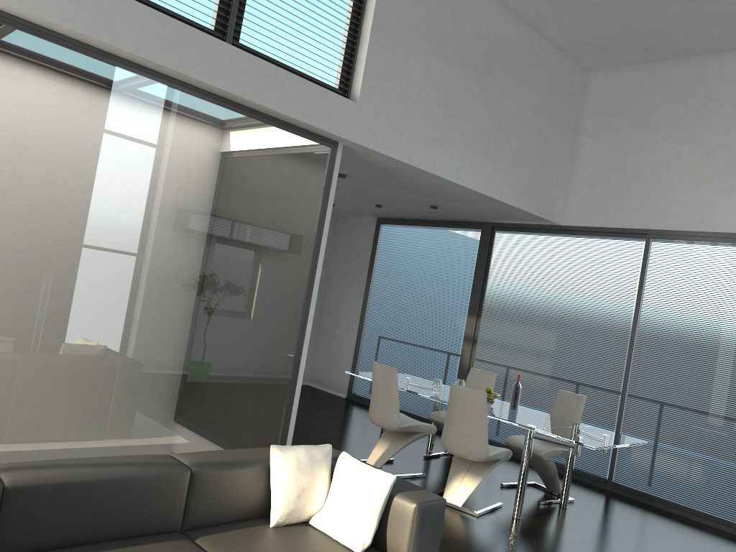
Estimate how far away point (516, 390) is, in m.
5.764
